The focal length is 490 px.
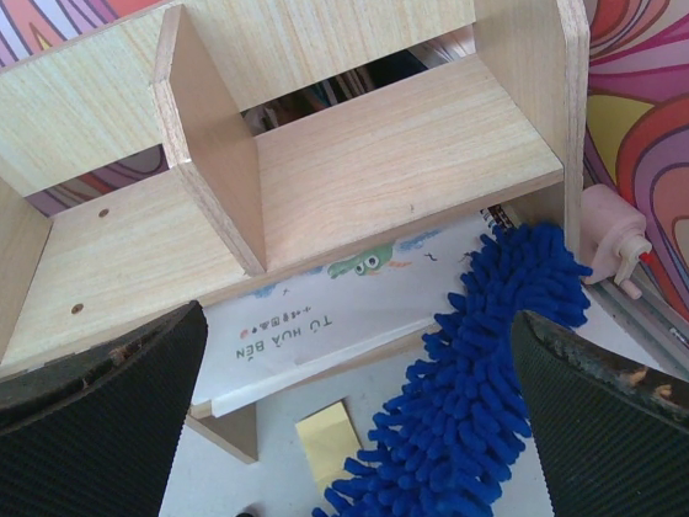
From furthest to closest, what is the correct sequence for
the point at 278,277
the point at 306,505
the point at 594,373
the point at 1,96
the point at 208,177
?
1. the point at 306,505
2. the point at 1,96
3. the point at 278,277
4. the point at 208,177
5. the point at 594,373

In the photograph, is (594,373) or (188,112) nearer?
(594,373)

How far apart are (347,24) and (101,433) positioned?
11.92 inches

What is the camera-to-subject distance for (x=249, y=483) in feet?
1.56

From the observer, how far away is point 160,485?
0.393ft

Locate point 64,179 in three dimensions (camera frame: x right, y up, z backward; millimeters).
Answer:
(-213, 61, -378)

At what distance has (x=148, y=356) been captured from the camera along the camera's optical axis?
0.11 m

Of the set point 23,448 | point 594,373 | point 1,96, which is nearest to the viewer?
point 23,448

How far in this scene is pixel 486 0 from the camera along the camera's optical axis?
0.981 ft

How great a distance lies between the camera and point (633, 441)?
0.08 m

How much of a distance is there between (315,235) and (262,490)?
0.30 m

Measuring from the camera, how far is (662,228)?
0.44m

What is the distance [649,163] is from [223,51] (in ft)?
1.18

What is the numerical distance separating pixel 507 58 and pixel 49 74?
0.29 metres

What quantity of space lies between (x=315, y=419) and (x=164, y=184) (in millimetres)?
266

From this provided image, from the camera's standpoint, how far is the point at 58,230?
1.292ft

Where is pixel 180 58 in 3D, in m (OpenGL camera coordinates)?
(-0.087, 0.106, -0.260)

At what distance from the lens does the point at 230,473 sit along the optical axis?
489 mm

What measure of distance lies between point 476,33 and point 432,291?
0.623 ft

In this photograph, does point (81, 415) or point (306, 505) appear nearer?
point (81, 415)

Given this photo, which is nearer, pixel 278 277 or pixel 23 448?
pixel 23 448

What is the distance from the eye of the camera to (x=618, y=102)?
16.05 inches

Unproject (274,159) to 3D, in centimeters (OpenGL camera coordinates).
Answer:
(-5.0, 7.2, -35.8)
